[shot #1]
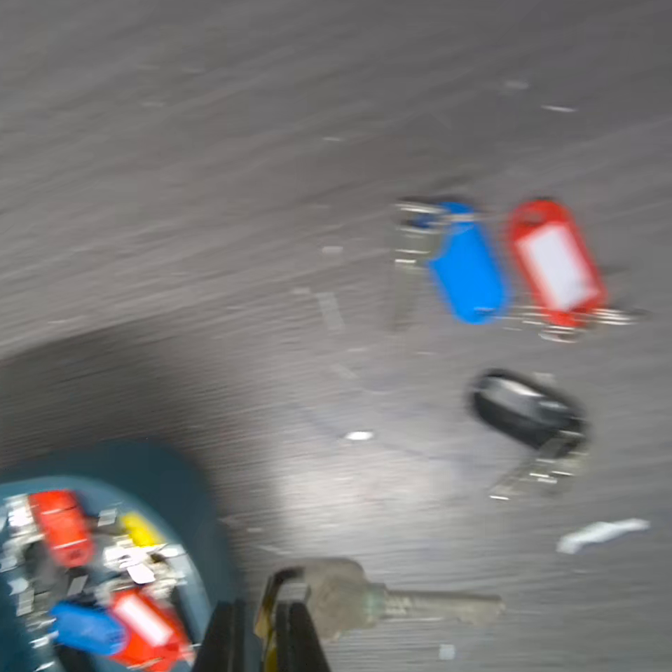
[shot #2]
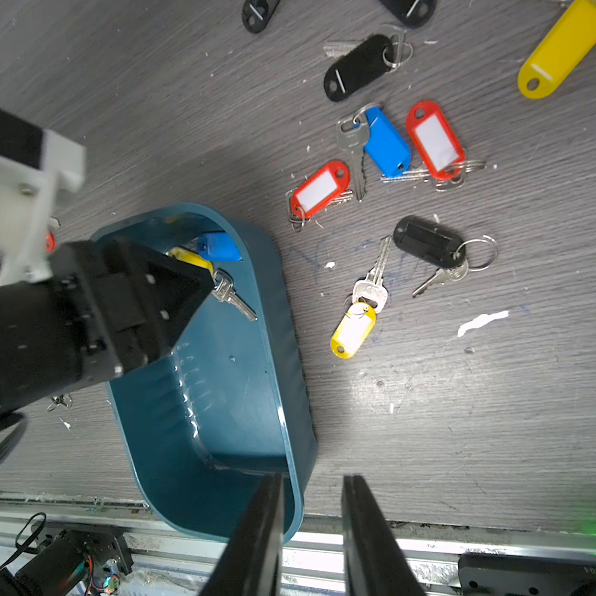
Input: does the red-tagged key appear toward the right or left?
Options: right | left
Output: right
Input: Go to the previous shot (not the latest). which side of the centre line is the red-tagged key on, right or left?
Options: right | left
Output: right
